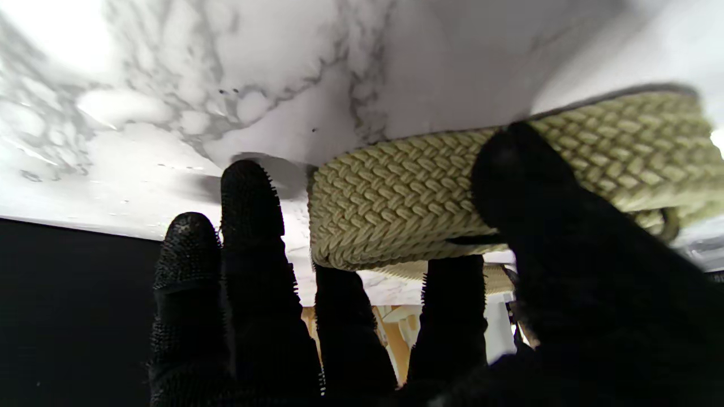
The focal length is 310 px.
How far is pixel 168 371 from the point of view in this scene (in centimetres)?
8.8

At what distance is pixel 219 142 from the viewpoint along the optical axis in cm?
9.5

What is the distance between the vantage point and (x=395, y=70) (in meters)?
0.075

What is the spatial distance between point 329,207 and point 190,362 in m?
0.061

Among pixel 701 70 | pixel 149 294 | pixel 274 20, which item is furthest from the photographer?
pixel 149 294

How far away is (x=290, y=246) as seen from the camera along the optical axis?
0.681ft

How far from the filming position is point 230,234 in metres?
0.097

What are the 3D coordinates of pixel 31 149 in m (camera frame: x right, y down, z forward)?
(-0.097, -0.017, 0.091)

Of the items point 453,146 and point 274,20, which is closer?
point 274,20

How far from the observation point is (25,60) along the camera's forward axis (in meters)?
0.063

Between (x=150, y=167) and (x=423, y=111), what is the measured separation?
9.2 centimetres

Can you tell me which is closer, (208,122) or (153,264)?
(208,122)

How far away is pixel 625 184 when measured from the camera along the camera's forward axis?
80 mm

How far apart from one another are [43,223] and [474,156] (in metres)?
0.185

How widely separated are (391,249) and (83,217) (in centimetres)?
13.9

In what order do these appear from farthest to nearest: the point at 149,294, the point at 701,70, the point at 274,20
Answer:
the point at 149,294 > the point at 701,70 > the point at 274,20

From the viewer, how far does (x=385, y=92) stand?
82mm

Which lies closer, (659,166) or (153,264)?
(659,166)

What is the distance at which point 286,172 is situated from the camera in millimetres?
115

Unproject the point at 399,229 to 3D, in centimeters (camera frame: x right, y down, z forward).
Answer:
(1.3, 0.6, 8.7)

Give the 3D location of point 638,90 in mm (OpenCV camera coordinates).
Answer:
(82, -34, 88)

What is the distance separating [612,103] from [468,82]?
4.4 cm
